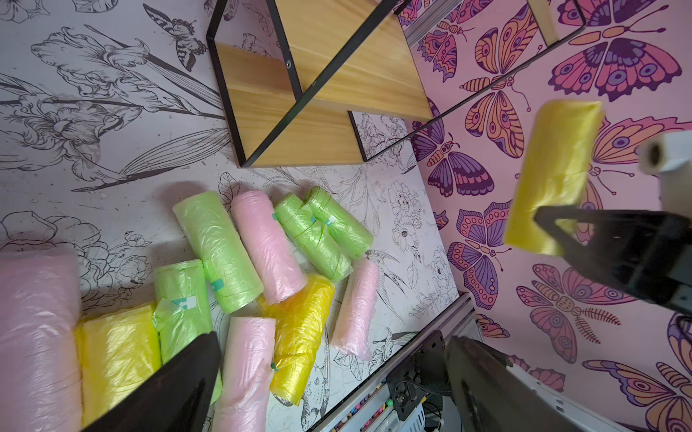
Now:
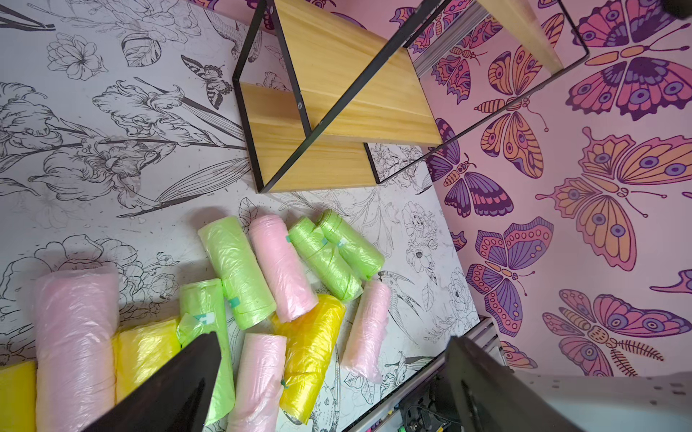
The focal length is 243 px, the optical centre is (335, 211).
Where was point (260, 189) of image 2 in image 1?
[241, 163]
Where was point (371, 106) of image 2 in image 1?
[364, 72]
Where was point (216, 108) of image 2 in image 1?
[188, 70]
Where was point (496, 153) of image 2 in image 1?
[480, 133]
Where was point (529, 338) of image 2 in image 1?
[503, 310]
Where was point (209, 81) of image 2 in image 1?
[179, 38]
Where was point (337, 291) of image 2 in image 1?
[326, 270]
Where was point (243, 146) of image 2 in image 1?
[221, 115]
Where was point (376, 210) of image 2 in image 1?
[363, 189]
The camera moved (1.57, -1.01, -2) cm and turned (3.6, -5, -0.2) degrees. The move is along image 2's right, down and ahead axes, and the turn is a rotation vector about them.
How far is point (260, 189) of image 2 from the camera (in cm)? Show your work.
Match in image 1: (241, 163)
Lens distortion: small
Without the rotation = (241, 163) rotated by (-3.6, 5, 0.2) degrees = (266, 180)
Disparity in y = 180 - 189 = -9 px, too small to triangulate
Depth by eye ≈ 38.9 cm
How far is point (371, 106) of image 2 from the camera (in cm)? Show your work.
Match in image 1: (364, 72)
Lens distortion: small, but non-square pixels can throw off triangulation
Depth by eye ≈ 34.7 cm
